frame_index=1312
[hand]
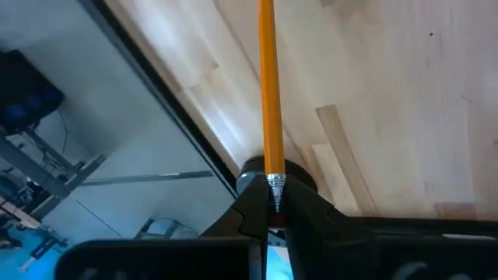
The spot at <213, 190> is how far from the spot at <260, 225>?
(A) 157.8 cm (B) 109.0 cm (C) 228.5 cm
C

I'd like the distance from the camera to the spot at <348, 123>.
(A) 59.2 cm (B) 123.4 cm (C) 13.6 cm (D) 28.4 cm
D

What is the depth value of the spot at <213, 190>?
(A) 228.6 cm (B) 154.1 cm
A

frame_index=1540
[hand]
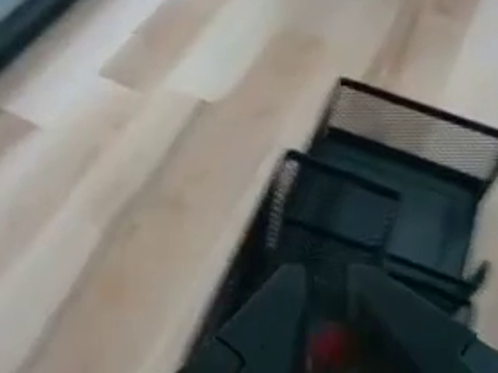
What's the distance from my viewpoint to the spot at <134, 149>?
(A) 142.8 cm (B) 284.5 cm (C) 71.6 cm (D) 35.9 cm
D

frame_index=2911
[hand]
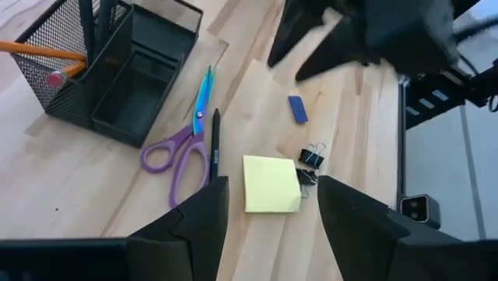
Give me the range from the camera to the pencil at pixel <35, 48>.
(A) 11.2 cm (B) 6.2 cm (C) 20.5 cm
C

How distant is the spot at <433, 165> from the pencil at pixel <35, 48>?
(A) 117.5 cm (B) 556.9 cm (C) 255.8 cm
C

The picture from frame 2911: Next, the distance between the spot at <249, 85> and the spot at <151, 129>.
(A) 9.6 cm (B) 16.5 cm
B

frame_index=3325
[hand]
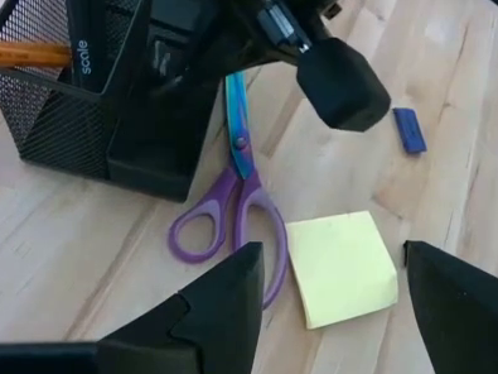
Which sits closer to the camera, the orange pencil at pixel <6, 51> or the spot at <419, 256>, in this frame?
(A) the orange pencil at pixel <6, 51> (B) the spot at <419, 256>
B

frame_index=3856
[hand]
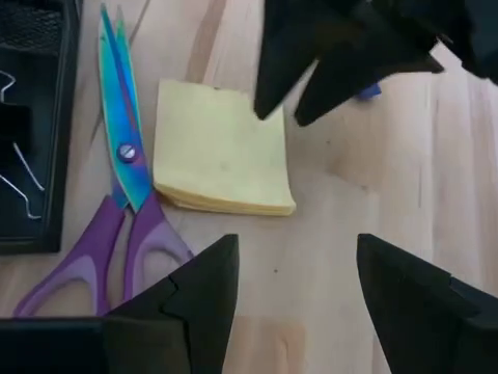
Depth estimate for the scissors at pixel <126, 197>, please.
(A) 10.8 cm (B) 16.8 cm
B

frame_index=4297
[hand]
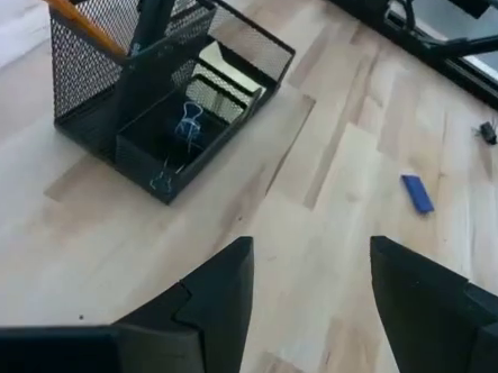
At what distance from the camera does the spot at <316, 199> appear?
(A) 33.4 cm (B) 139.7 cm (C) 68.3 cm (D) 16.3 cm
A

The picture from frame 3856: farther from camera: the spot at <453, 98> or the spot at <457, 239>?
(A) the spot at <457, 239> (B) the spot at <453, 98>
B

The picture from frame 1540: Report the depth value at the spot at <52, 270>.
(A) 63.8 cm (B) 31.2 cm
B

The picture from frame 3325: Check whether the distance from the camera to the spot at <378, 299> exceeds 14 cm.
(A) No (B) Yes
B

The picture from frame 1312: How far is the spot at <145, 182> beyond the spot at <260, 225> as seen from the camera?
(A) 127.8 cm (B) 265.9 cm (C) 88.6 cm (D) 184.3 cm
B

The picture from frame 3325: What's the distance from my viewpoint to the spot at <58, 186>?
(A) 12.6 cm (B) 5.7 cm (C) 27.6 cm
C

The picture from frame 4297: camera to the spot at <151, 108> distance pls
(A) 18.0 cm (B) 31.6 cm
B

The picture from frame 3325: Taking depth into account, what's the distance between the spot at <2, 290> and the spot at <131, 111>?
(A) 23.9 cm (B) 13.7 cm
B

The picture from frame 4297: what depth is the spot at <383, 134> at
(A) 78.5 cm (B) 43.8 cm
B

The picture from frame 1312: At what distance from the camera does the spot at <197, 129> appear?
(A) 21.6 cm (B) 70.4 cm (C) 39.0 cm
C

